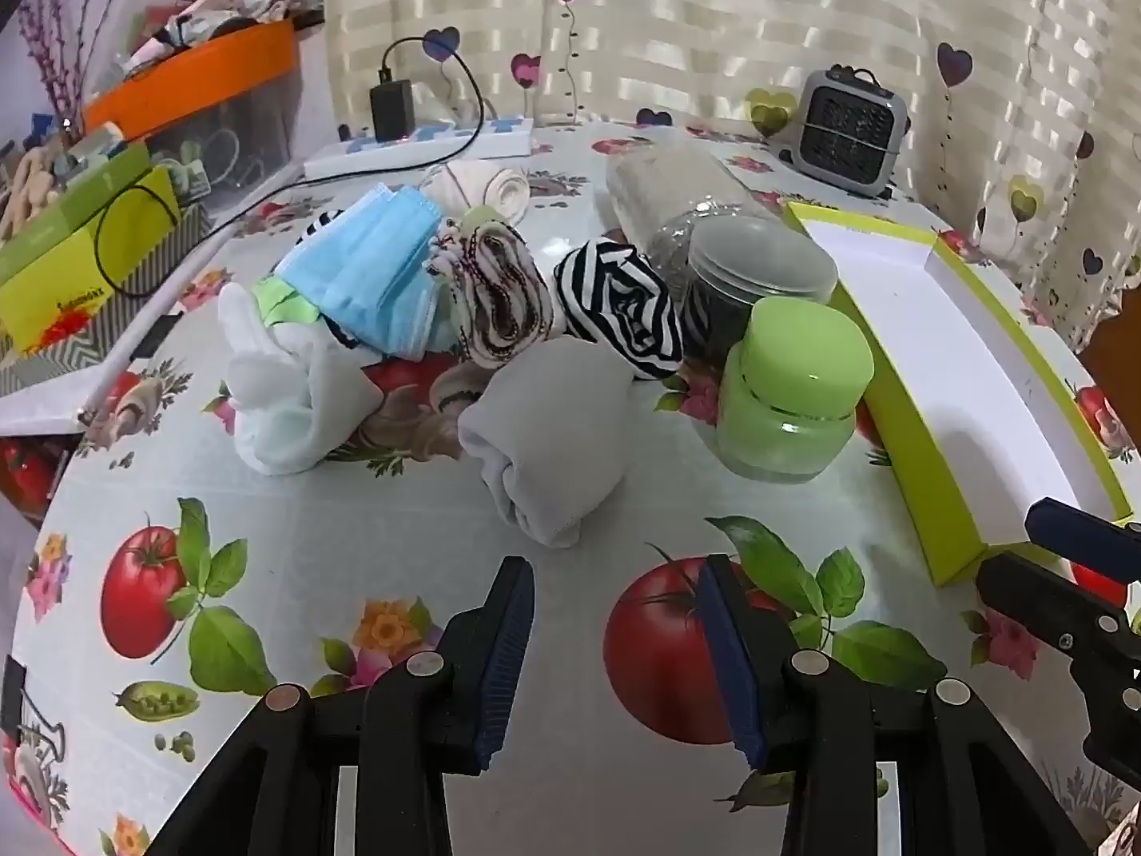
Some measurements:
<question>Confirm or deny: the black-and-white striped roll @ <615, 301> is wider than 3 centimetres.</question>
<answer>Yes</answer>
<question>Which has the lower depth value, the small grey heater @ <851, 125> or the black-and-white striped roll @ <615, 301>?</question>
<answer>The black-and-white striped roll, it seems.</answer>
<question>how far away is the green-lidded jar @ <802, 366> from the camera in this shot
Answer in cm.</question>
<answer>The camera is 15.3 centimetres from the green-lidded jar @ <802, 366>.</answer>
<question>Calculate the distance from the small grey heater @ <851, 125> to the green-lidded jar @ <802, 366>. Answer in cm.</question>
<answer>roughly 44.5 centimetres</answer>
